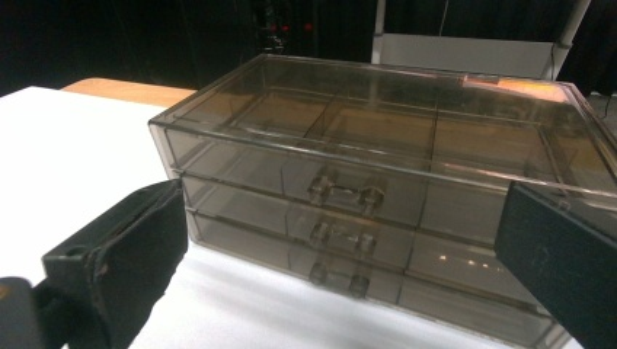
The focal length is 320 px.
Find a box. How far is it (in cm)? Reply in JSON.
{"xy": [348, 163], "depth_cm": 14.5}
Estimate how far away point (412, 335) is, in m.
0.181
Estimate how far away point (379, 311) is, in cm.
19.3
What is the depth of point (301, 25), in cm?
180.2
